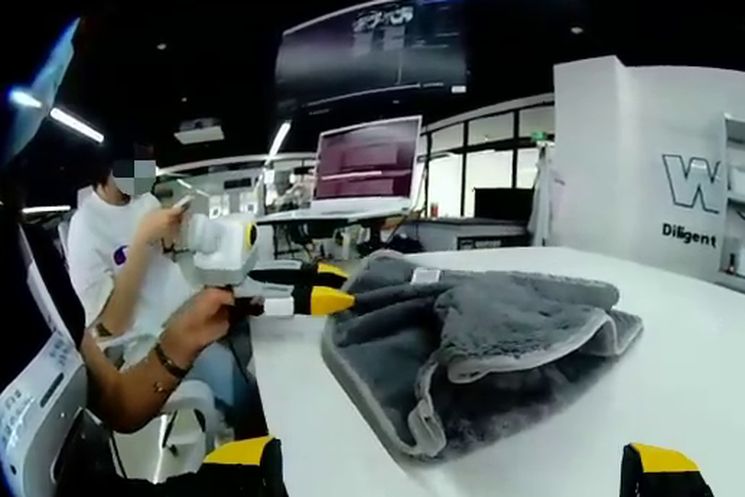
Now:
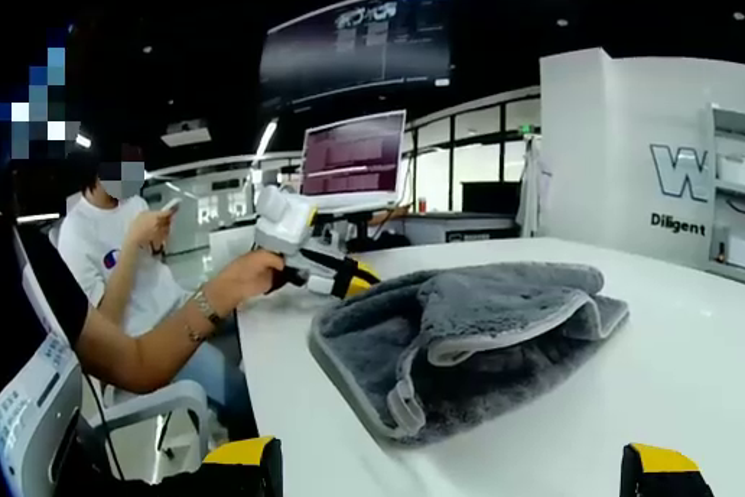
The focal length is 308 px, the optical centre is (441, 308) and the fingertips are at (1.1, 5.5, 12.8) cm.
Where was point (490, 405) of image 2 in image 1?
[508, 423]
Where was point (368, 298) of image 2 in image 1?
[383, 308]
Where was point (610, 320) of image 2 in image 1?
[625, 335]
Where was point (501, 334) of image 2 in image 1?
[525, 355]
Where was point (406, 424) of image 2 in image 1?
[425, 443]
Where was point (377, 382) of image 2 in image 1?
[394, 396]
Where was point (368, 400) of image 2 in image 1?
[385, 415]
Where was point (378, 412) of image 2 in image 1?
[395, 427]
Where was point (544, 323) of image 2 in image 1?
[566, 345]
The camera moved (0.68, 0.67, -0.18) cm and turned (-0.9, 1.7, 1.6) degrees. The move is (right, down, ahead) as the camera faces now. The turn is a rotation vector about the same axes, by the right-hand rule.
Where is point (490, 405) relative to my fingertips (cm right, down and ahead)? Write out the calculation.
Same point in image 1: (508, 423)
Lens distortion: small
Without the rotation = (508, 423) rotated by (0.9, -1.7, -1.6) degrees = (501, 415)
Disparity in x = 501 - 490 = 11 px
Pixels from centre = 501 - 441 = 60 px
Depth = (focal length * move right - pixels from centre * move ahead) / disparity = (308 * 0.68 - 60 * (-0.18)) / 11 = (209.44 - (-10.8)) / 11 = 220.24 / 11 = 20.0 cm
Right of the camera ~ 3.3 cm
Down from the camera ~ 6.6 cm
From the fingertips = (right, down, depth) - fingertips = (3.3, 6.6, 20.0) - (1.1, 5.5, 12.8) = (2.2, 1.1, 7.2) cm
Between the fingers? no
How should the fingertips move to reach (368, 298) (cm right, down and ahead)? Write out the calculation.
Same point in image 1: (383, 308)
Lens distortion: small
Without the rotation = (383, 308) rotated by (0.9, -1.7, -1.6) degrees = (373, 305)
Disparity in y = 305 - 298 = 7 px, too small to triangulate
Depth ~ 29.2 cm
Right of the camera = (x - centre x) * depth / focal length = (368 - 441) * 29.2 / 308 = -6.9 cm
Down from the camera = (y - centre y) * depth / focal length = (298 - 308) * 29.2 / 308 = -0.9 cm
From the fingertips = (right, down, depth) - fingertips = (-6.9, -0.9, 29.2) - (1.1, 5.5, 12.8) = (-8.0, -6.4, 16.4) cm
Between the fingers? no
